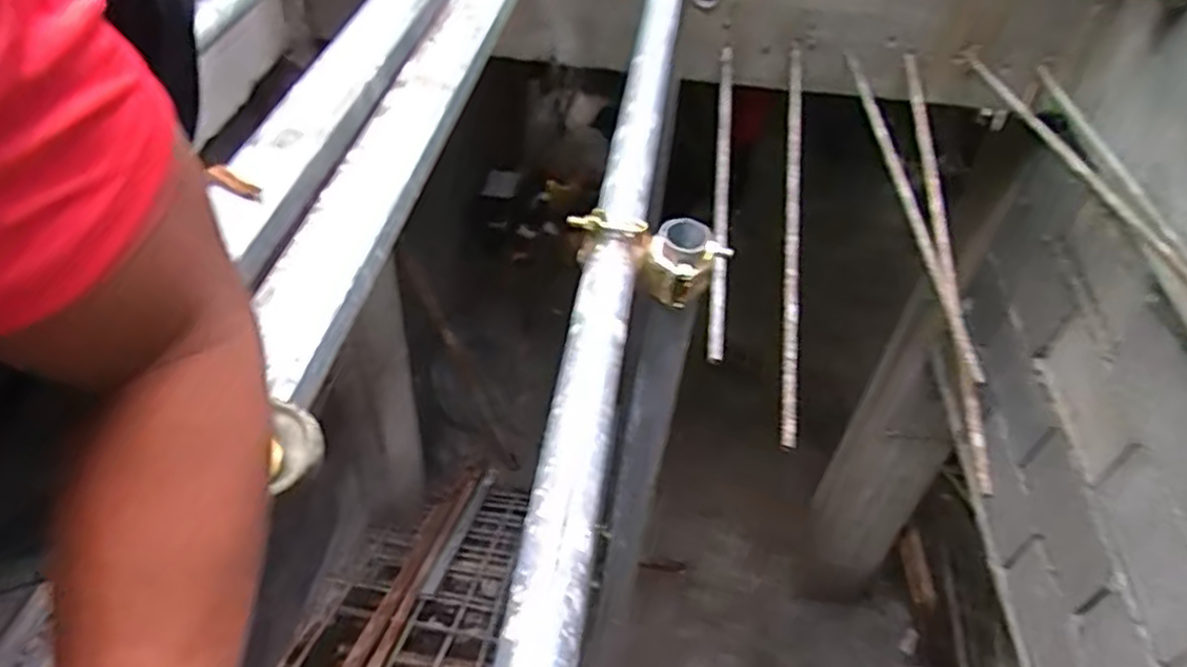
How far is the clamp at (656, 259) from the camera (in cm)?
73.5
